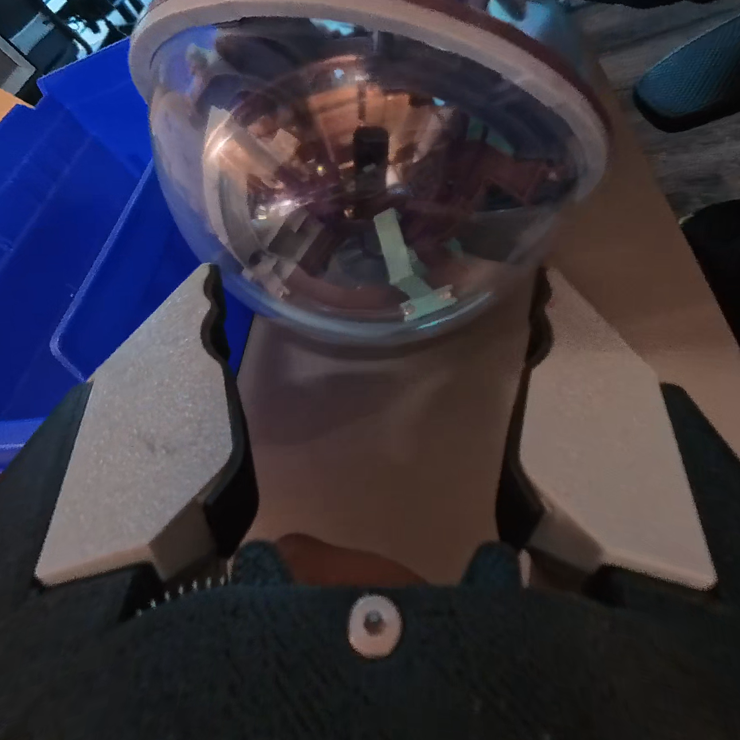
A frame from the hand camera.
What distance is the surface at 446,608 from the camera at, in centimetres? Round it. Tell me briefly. The surface at 446,608 sits 6 cm from the camera.
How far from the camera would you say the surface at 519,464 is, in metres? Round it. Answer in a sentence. In this image, the depth of the surface at 519,464 is roughly 0.07 m.
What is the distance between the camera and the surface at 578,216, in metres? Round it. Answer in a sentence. The surface at 578,216 lies at roughly 0.22 m from the camera.
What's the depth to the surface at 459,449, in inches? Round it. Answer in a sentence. The distance from the camera to the surface at 459,449 is 8 in.
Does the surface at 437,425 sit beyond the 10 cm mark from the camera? yes
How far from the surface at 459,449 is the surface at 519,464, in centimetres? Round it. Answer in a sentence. A straight line from the surface at 519,464 to the surface at 459,449 would be 12 cm long.
